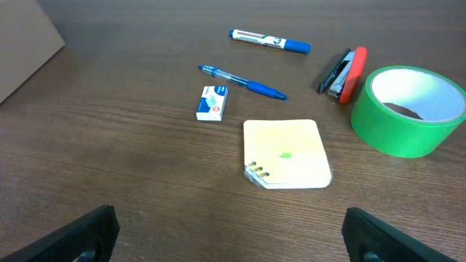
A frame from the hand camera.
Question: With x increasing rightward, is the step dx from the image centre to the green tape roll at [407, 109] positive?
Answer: yes

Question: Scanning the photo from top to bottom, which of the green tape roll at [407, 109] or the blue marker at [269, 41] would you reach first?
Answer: the blue marker

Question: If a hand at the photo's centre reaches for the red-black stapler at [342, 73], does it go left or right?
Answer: right

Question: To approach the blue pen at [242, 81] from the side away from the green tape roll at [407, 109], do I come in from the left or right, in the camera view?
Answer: left

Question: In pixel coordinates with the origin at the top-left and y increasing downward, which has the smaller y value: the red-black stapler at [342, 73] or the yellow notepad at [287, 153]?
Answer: the red-black stapler

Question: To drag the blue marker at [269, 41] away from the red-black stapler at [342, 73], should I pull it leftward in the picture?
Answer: yes

